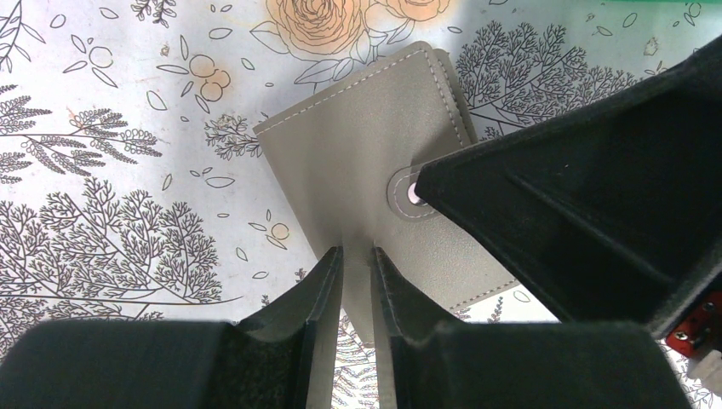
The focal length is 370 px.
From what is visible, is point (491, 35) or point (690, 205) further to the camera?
point (491, 35)

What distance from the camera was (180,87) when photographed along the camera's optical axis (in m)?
0.142

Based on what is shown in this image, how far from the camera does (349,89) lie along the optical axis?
0.134m

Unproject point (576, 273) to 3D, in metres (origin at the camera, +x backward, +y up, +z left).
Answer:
(-0.095, -0.017, -0.056)

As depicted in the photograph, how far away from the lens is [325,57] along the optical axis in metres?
0.145

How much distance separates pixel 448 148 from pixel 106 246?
0.144 meters

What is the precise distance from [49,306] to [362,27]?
17.3 cm

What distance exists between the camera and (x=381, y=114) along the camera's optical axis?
0.136m

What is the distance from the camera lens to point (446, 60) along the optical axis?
0.149 m

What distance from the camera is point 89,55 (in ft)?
0.447

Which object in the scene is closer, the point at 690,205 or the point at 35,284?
the point at 690,205

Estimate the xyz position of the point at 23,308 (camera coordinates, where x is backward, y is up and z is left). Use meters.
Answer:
(-0.151, -0.042, 0.141)

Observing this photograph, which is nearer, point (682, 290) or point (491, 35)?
point (682, 290)

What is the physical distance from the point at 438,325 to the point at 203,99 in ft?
0.406

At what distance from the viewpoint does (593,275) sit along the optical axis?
0.092 meters

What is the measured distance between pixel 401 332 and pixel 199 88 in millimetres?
124

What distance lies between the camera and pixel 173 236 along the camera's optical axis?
152 mm
